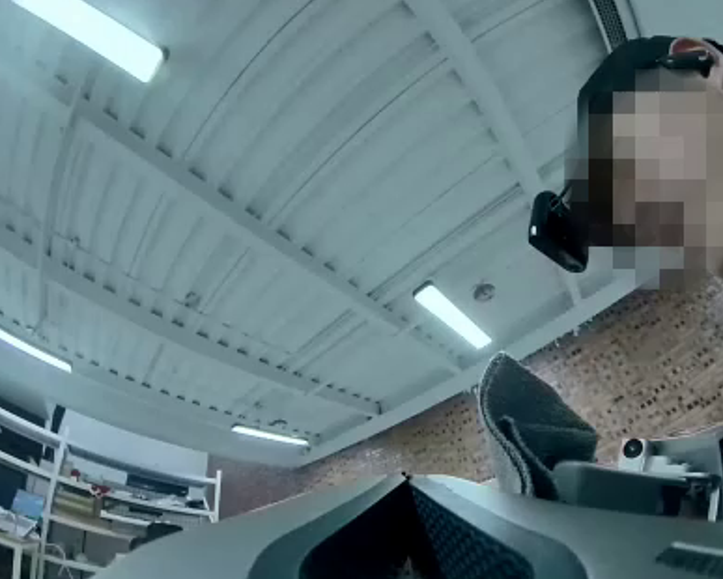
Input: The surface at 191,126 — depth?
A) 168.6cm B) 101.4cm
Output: A
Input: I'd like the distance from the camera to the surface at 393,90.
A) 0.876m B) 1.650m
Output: B
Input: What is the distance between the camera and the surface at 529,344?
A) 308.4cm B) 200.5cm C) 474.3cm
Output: A
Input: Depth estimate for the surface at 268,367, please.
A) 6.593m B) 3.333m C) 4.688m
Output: B
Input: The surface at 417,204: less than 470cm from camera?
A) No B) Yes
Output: B
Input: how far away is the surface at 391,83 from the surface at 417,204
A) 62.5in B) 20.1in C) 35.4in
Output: C
